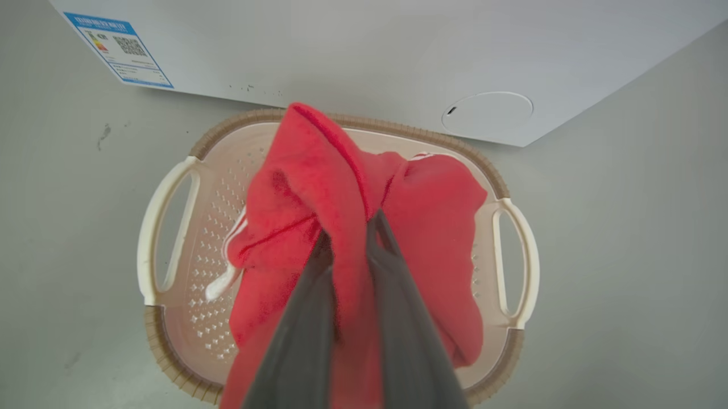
From where the picture was taken, the spot at (270, 113) is about 10.2in away.
From where the picture was taken, the spot at (579, 321) is about 15.9in away.
From where the picture was taken, the spot at (228, 219) is about 12.3in away.
From where the picture was taken, the spot at (176, 350) is about 7.9in away.
From where the picture was taken, the spot at (132, 79) is about 14.4in away.
